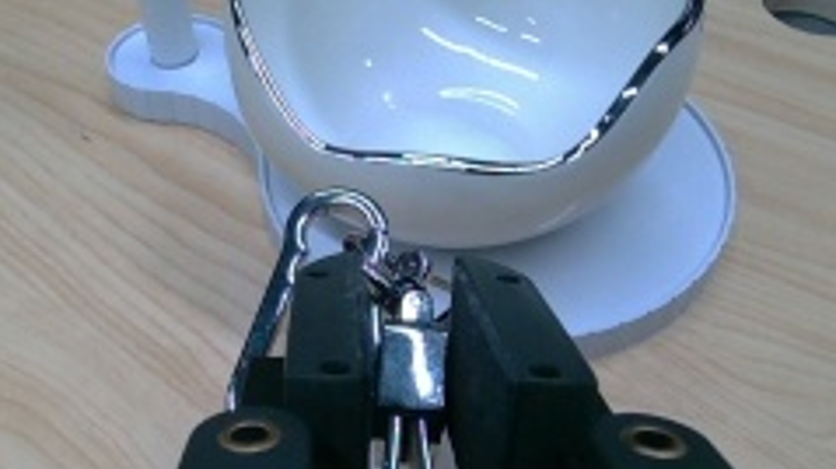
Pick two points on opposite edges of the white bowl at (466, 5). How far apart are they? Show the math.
Physical size ≈ 12.3 cm
Edges: (229, 61), (694, 61)
Apparent size = 694 − 229 = 465 px
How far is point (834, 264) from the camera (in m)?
0.258
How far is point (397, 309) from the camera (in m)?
0.121
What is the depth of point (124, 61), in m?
0.322
